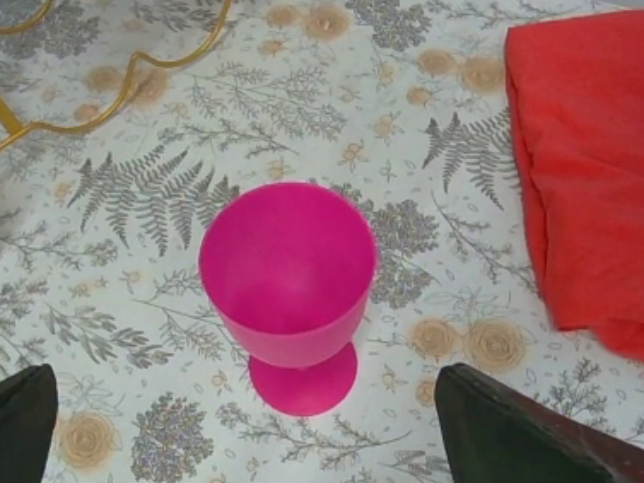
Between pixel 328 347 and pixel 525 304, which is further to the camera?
pixel 525 304

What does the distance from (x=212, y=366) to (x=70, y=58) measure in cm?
33.5

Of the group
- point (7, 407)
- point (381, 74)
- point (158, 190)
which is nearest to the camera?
point (7, 407)

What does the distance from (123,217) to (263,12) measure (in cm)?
24.0

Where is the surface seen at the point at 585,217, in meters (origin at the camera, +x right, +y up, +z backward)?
(0.175, 0.015, -0.471)

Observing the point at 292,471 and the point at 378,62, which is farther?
the point at 378,62

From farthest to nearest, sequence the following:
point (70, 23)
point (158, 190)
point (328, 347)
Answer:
1. point (70, 23)
2. point (158, 190)
3. point (328, 347)

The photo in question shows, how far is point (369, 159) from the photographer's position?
54.6 centimetres

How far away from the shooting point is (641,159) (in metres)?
0.497

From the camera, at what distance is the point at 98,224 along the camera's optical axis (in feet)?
1.721

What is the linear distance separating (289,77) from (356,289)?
29.7 cm

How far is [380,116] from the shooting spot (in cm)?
56.7

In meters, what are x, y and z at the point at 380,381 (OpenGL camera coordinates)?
(0.039, -0.096, -0.458)

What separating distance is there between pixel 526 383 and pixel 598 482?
0.390 m

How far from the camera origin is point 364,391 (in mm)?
454

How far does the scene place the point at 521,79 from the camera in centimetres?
55.1

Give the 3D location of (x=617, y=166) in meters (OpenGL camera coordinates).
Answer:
(0.205, 0.051, -0.495)

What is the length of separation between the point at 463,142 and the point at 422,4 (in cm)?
15.5

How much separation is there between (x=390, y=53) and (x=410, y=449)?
33.9 centimetres

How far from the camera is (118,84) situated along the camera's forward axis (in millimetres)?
595

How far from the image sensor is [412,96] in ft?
1.888

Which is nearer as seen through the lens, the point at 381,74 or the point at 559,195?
the point at 559,195

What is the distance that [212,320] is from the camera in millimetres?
482
